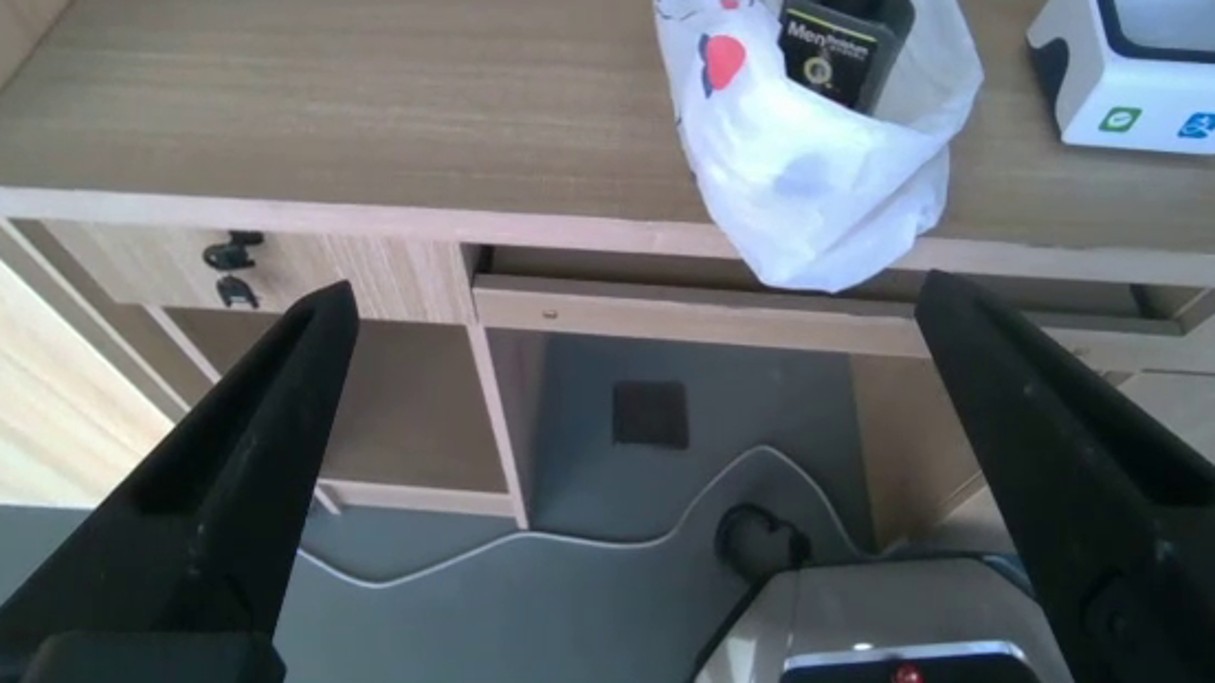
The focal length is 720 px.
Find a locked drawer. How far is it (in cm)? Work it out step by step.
Position in the image: (168, 266)
Edges: (77, 260), (468, 284)
Size in the image = √((468 - 77)² + (284 - 260)²) = 392 px
Real size ≈ 28.7 cm
Depth = focal length · real size / size in the image = 720 · 28.7 / 392 = 52.7 cm
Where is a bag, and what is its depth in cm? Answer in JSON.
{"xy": [822, 176], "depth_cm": 33.0}
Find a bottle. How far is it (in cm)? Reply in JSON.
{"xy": [846, 18], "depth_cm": 36.1}
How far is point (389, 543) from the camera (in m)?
1.027
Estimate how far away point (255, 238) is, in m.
0.477
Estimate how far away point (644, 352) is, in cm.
117.0
